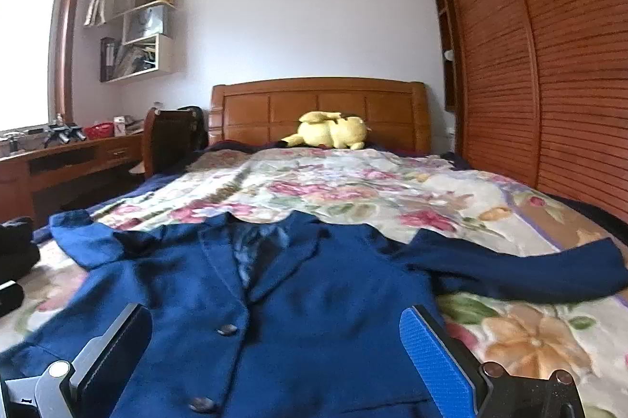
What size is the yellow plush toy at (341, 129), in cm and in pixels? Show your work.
Real size ~ 37.6 cm
Edge pixels: (298, 128), (367, 131)
Size in the image = sqrt((367 - 298)**2 + (131 - 128)**2) = 69 px
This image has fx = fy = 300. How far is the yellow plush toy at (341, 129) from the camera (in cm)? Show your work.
Depth = focal length * real size / size in the image = 300 * 37.6 / 69 = 163.5 cm
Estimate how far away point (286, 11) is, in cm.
163.8
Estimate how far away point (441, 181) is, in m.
0.88
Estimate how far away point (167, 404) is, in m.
0.19
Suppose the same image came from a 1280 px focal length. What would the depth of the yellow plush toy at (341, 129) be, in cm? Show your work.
Depth = focal length * real size / size in the image = 1280 * 37.6 / 69 = 697.5 cm
